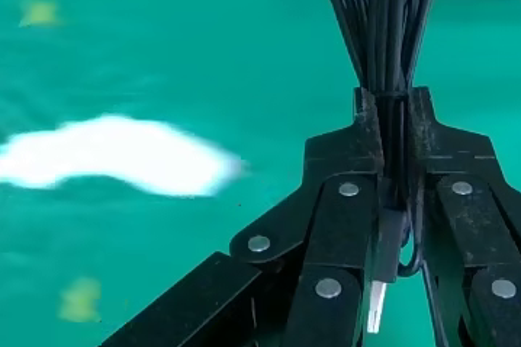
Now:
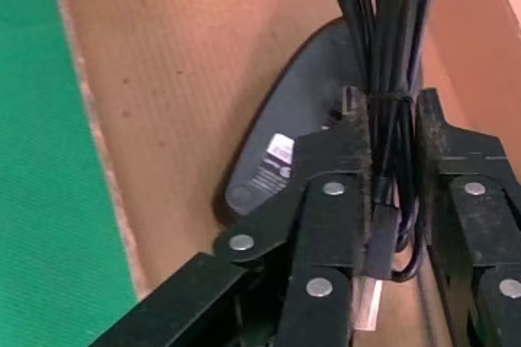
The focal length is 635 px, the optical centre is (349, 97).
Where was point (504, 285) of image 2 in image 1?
on the gripper
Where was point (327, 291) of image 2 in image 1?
on the gripper
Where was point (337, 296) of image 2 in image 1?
on the gripper
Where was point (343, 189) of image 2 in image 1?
on the gripper
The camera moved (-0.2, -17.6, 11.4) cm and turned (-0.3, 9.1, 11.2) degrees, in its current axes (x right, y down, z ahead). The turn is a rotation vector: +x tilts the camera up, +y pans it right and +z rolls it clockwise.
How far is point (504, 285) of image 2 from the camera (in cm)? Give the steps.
In image 1: it moves with the camera, so can't triangulate
Depth ≈ 8.8 cm
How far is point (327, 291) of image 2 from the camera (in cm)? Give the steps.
In image 1: it moves with the camera, so can't triangulate
Depth ≈ 8.7 cm
